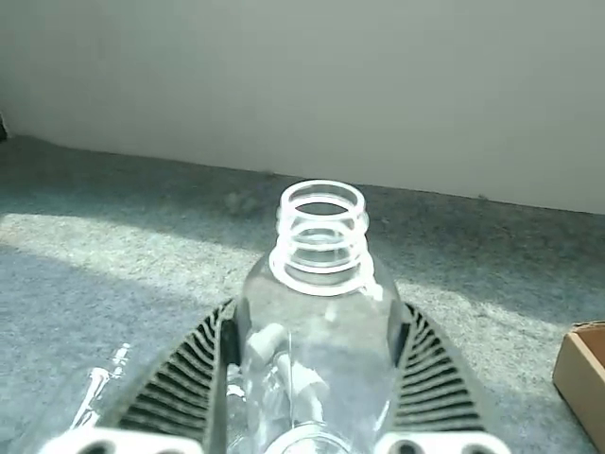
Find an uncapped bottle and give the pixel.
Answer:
[321, 236]

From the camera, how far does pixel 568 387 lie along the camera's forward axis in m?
0.244

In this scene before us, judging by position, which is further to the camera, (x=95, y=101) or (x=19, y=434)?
(x=95, y=101)

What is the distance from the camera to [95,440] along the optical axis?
69 millimetres

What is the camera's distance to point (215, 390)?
0.297ft

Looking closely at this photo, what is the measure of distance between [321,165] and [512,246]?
0.224 meters

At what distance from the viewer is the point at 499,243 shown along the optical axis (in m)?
0.381

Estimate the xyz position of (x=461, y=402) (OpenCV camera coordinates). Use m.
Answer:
(0.029, 0.035, 0.085)

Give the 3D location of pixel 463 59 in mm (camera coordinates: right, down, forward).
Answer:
(136, -153, 388)

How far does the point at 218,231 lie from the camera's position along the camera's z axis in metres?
0.421

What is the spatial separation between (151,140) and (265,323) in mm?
524

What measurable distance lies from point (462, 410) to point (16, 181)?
0.624 metres

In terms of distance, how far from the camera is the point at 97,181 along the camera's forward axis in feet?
1.746

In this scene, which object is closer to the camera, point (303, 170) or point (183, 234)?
point (183, 234)

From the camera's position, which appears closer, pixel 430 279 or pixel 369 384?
pixel 369 384

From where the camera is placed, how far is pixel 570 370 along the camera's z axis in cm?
24.1

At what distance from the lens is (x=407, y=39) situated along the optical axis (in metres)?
0.396

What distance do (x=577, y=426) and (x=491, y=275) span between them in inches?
5.18
